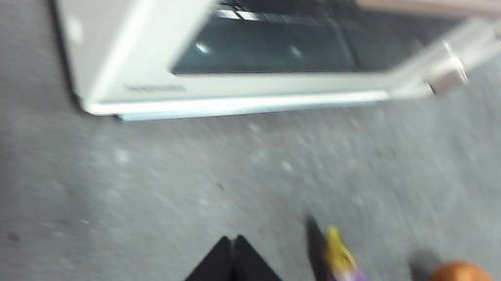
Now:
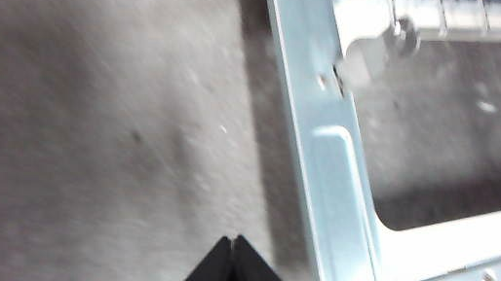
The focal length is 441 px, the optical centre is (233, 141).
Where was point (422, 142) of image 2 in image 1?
[243, 211]
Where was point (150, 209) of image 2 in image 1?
out of view
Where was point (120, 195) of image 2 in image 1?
out of view
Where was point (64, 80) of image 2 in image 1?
out of view
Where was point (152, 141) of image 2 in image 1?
[27, 238]
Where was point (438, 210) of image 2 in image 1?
hidden
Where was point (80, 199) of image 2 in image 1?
out of view
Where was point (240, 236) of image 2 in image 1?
on the gripper
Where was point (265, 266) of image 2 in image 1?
on the gripper
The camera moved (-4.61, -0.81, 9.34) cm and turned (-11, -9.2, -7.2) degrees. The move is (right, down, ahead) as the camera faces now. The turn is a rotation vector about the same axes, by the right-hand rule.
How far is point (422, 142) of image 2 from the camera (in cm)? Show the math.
Match in image 1: (243, 211)
Lens distortion: small
With the camera's turn undone = (243, 211) rotated by (11, 9.2, 7.2) degrees = (311, 131)
Shift in x = 311 − 422 = -111 px
Pixels from centre = 311 − 233 = 78 px
Depth = (focal length × move right − pixels from centre × move ahead) / shift = (441 × (-4.61) − 78 × 9.34) / (-111) = (-2033.01 − 728.52) / (-111) = -2761.53 / (-111) = 24.9 cm
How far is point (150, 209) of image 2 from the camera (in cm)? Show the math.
Match in image 1: out of view, so can't triangulate
Estimated depth ≈ 18.8 cm
